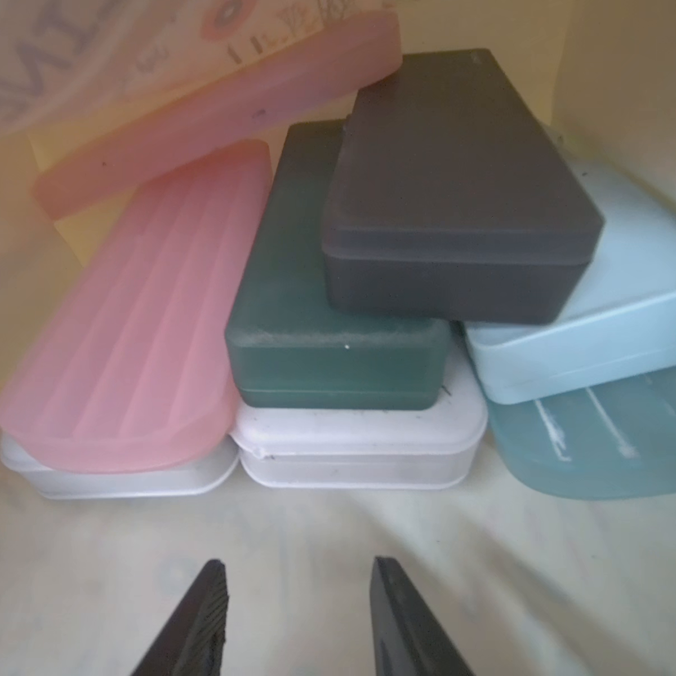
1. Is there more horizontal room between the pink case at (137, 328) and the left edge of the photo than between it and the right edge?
No.
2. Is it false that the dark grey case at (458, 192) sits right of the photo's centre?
No.
